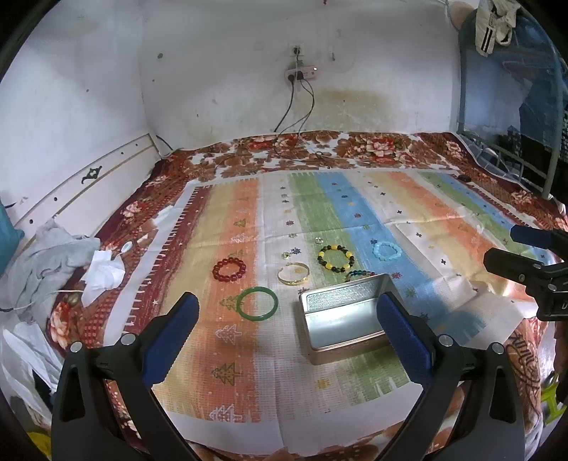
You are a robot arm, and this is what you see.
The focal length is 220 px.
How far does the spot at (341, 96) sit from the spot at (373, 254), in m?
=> Around 1.070 m, point to point.
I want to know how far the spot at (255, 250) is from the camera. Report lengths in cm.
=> The spot at (255, 250) sits about 49.8 cm away.
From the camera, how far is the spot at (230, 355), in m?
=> The spot at (230, 355) sits about 0.287 m away.
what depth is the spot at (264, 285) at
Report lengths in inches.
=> Roughly 16.2 in.
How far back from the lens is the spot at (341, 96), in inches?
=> 42.6 in or so.
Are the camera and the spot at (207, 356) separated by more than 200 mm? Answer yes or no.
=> yes
